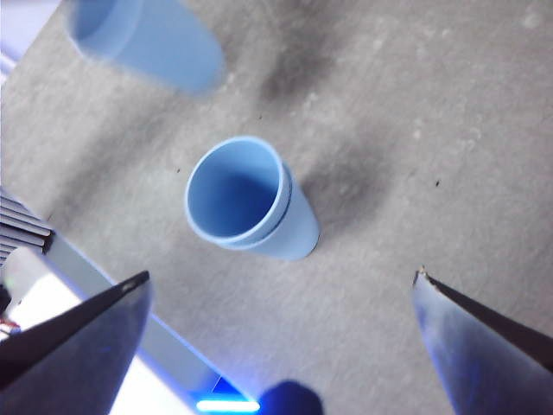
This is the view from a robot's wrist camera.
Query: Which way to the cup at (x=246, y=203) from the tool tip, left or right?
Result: I'm going with left.
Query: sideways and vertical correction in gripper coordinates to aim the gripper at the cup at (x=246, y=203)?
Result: Go 3.4 cm to the left and 5.9 cm down.
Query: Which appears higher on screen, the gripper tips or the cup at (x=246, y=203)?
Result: The cup at (x=246, y=203) is higher in the image.
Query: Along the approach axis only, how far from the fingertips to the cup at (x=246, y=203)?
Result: 23.0 cm along the approach axis.
